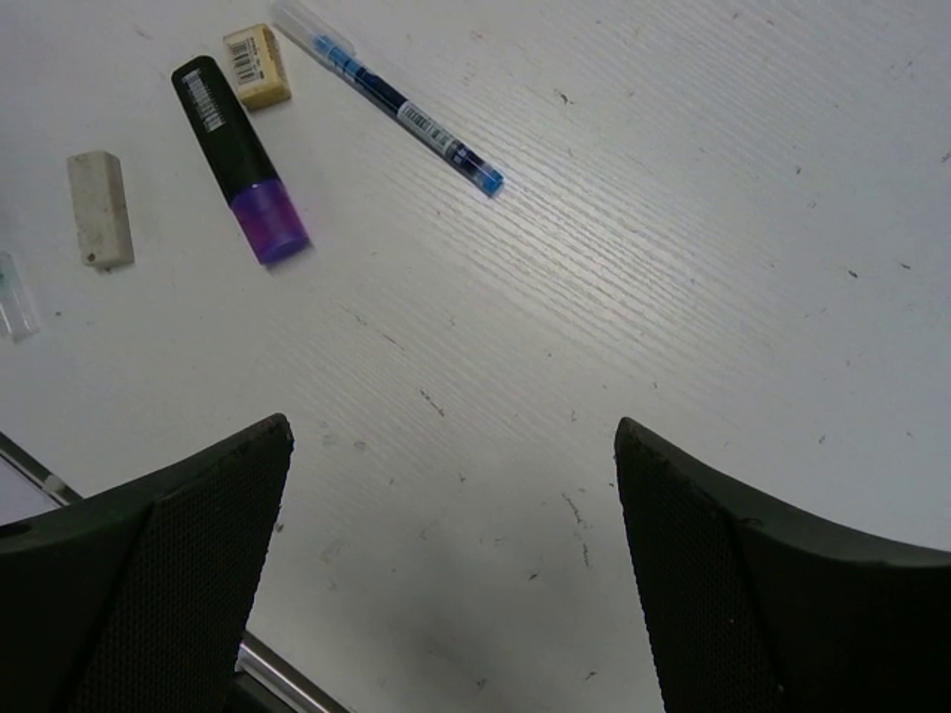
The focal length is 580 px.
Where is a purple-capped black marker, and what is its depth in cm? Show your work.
Position in the image: (256, 193)
Endpoints: (186, 64), (288, 256)
Apparent span = sqrt((288 - 186)^2 + (256 - 64)^2) = 217 px
True span: about 10.5 cm
Depth = focal length * true span / apparent span = 580 * 10.5 / 217 = 28.1 cm
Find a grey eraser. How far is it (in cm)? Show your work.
Position in the image: (97, 189)
Endpoints: (91, 151), (109, 266)
Apparent span = sqrt((109 - 91)^2 + (266 - 151)^2) = 116 px
True span: about 5.7 cm
Depth = focal length * true span / apparent span = 580 * 5.7 / 116 = 28.5 cm
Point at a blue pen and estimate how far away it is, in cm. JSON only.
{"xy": [294, 21], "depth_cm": 27.9}
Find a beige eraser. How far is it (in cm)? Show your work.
Position in the image: (256, 63)
Endpoints: (246, 29), (267, 105)
Apparent span = sqrt((267 - 246)^2 + (105 - 29)^2) = 79 px
True span: about 3.5 cm
Depth = focal length * true span / apparent span = 580 * 3.5 / 79 = 25.7 cm
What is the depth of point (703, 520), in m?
0.091
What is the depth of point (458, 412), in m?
0.270
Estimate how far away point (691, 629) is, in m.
0.097
